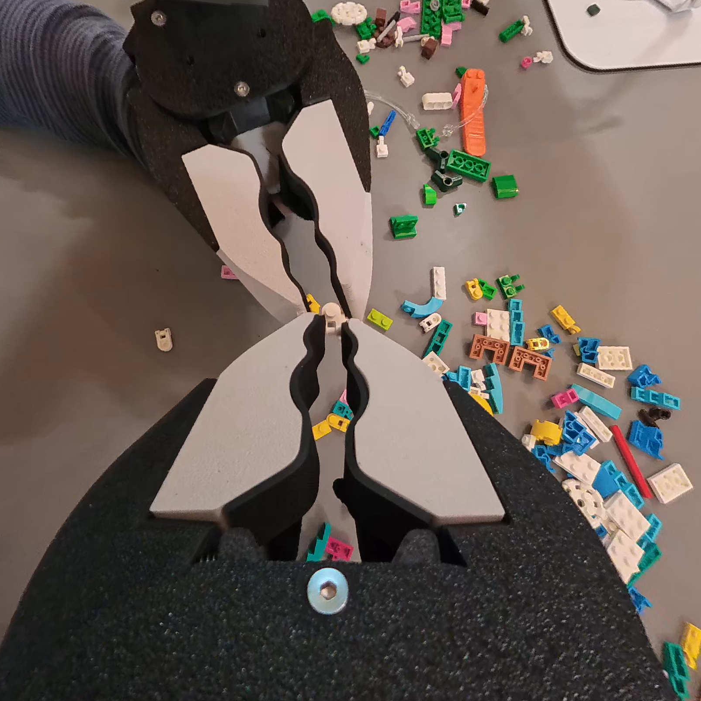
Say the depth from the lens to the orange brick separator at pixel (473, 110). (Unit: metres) The orange brick separator at pixel (473, 110) sits about 0.277 metres away.
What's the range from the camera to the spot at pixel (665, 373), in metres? Roughly 0.261 metres.
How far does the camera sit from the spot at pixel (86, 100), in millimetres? 202 millimetres from the camera.
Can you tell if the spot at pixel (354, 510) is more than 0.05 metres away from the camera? yes
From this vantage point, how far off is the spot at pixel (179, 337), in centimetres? I'd estimate 21.9 centimetres.
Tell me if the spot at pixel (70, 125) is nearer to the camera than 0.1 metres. no
